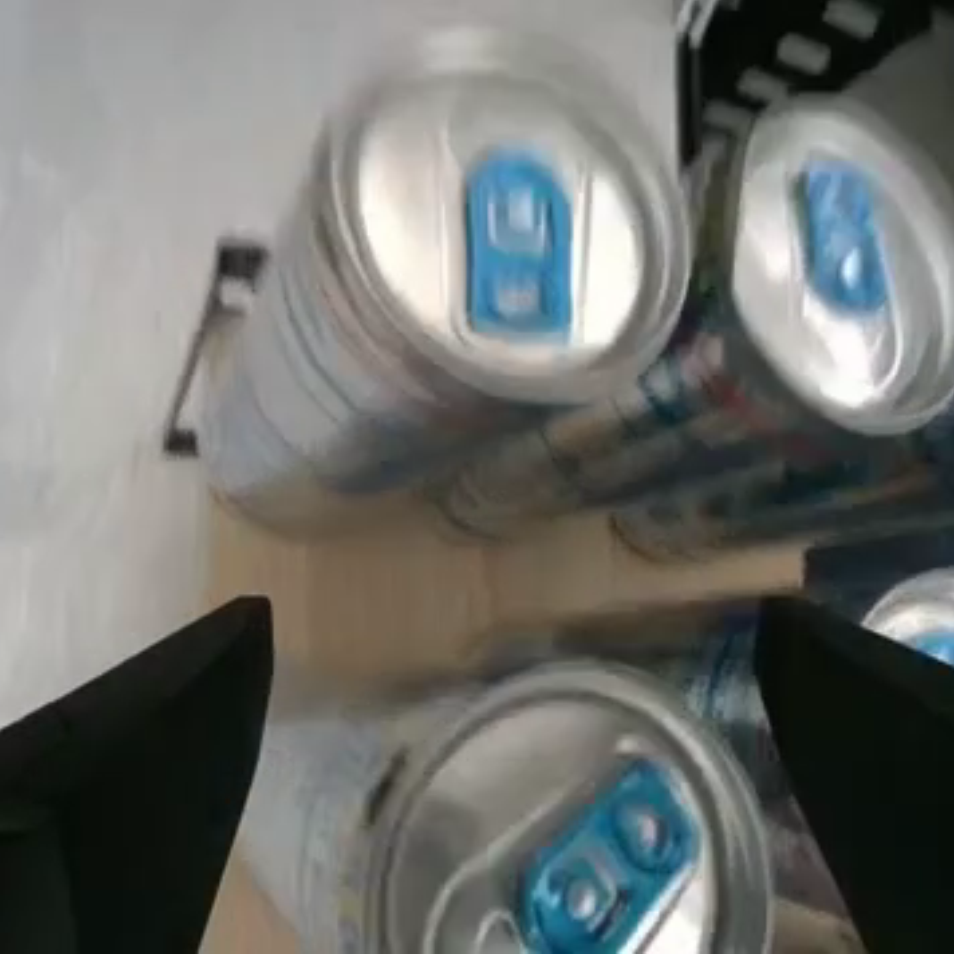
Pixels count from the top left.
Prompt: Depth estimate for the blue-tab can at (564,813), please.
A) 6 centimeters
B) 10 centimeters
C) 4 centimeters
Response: B

